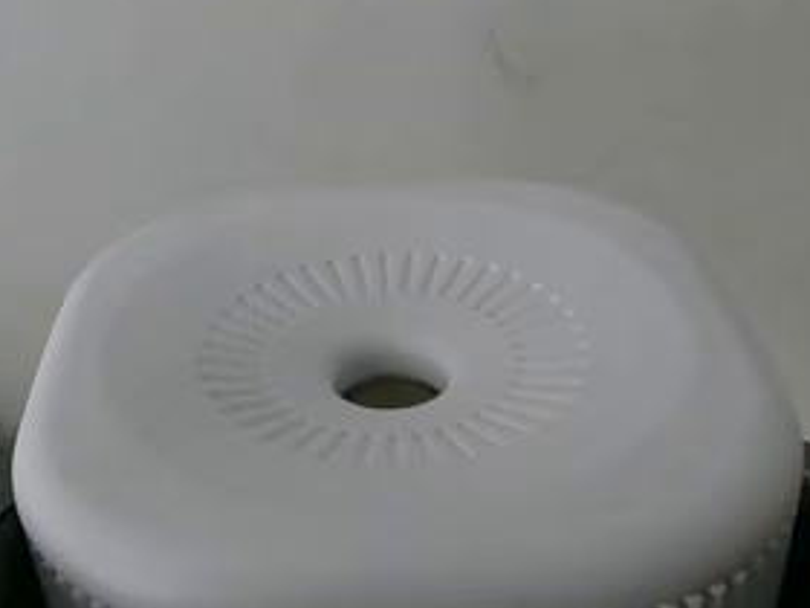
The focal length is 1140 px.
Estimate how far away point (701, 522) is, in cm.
6.9
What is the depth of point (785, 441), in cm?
7.4
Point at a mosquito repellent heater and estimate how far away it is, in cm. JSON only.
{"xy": [406, 482], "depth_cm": 7.3}
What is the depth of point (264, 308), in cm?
9.2
